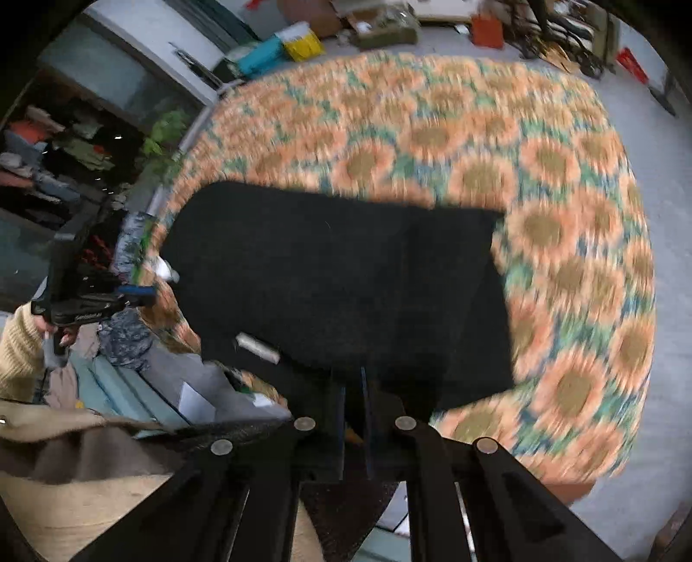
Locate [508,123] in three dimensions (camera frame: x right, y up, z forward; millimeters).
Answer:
(226, 239, 254)

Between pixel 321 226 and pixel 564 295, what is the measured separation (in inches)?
10.54

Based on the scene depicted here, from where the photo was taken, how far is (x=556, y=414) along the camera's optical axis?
185mm

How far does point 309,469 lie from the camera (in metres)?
0.061

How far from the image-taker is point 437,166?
27.2cm

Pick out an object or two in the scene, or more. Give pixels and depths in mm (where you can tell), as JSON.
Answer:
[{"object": "green plant", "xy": [164, 130]}, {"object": "sunflower cloth", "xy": [562, 216], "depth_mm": 216}]

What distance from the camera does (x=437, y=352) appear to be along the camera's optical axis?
209 millimetres

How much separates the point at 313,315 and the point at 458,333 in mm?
131

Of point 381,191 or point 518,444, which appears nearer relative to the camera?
point 518,444

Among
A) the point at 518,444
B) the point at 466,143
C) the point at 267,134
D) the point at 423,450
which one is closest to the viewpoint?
the point at 423,450

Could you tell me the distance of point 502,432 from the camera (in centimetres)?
20.3

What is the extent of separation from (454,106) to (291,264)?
319 mm

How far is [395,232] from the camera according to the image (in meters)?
0.242

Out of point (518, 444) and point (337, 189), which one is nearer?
point (518, 444)

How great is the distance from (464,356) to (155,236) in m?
0.548

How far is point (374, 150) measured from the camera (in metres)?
0.304

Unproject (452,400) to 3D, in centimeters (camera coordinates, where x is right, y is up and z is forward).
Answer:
(9.3, -8.9, 20.5)

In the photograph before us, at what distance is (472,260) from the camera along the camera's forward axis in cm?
21.9
